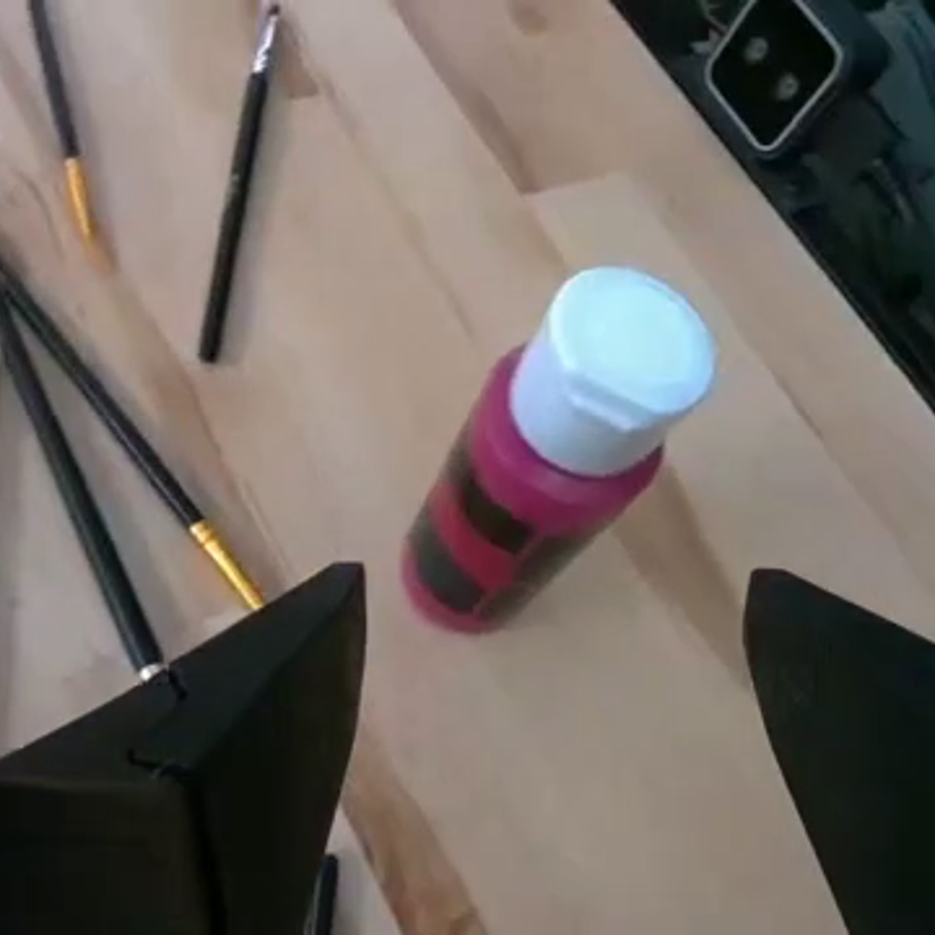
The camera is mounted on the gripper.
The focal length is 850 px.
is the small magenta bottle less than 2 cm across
No.
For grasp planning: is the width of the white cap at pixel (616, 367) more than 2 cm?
Yes.
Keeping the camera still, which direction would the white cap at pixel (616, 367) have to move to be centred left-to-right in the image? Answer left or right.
left
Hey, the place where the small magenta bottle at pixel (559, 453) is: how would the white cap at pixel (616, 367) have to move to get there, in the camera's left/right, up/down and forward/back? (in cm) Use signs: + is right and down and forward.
[-0.7, 1.2, 1.2]
